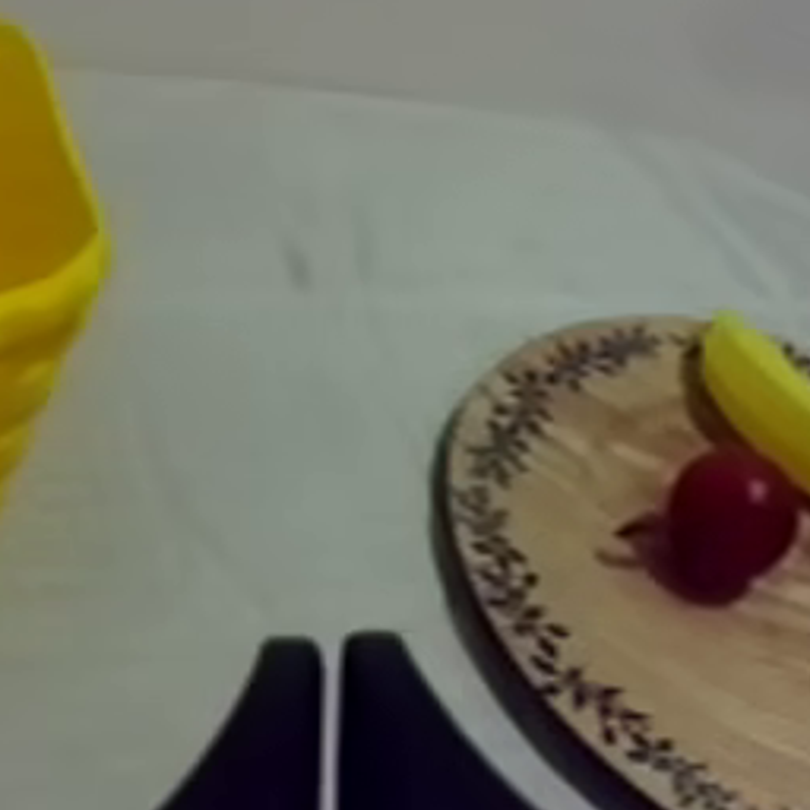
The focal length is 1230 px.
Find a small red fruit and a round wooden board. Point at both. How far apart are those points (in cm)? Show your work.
Small red fruit: at (732, 523), depth ≈ 41.5 cm
Round wooden board: at (716, 700), depth ≈ 39.1 cm
Offset across the image ≈ 6.0 cm
Depth offset = 41.5 − 39.1 = 2.4 cm
Total distance = √(offset across the image² + depth offset²) = √(6.0² + 2.4²) = 6.5 cm
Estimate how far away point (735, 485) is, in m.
0.419
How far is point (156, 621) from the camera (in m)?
0.373
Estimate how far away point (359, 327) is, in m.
0.523
